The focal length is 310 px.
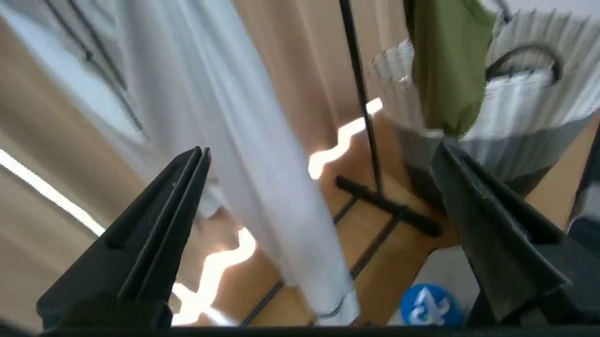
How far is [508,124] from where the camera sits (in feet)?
2.154

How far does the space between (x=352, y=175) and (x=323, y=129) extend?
0.206 metres

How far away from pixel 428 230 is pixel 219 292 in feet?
2.221

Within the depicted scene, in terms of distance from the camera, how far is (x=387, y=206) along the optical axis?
0.994 meters

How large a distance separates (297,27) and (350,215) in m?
0.607

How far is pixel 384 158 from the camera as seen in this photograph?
3.778ft

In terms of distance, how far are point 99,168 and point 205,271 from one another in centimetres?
46.7

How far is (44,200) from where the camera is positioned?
57.6 centimetres

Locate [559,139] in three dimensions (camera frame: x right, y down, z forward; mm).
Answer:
(584, -64, 679)

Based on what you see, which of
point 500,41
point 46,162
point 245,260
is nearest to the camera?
point 46,162

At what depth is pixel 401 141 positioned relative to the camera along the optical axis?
0.856 metres

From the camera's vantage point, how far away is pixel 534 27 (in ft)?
2.428

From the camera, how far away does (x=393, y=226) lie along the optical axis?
965mm

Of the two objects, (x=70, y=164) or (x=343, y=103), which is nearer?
(x=70, y=164)

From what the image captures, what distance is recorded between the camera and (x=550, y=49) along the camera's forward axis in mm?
748

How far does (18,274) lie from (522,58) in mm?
1278

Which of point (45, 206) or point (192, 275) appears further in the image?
point (192, 275)

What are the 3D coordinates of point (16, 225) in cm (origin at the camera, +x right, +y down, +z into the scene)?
(-53.1, 10.7, 57.0)

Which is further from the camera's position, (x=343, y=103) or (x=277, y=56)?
(x=343, y=103)

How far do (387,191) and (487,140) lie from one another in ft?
1.343

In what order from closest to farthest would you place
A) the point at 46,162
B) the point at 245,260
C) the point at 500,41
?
the point at 46,162 < the point at 500,41 < the point at 245,260

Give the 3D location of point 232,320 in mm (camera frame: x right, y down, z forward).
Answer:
(-197, 454, 905)

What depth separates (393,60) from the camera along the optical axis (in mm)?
783
